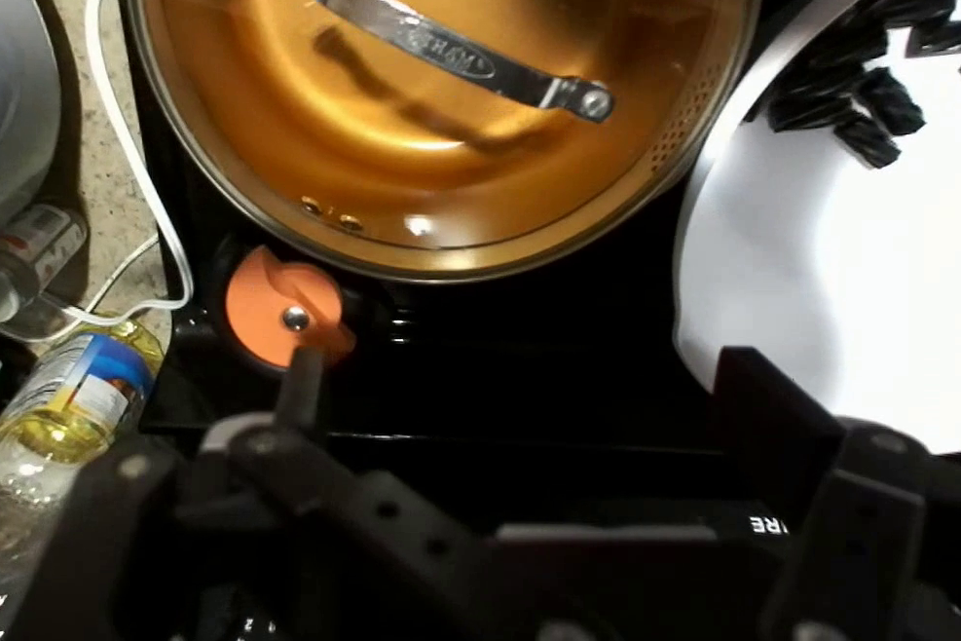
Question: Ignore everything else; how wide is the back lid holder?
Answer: 0.062 m, roughly.

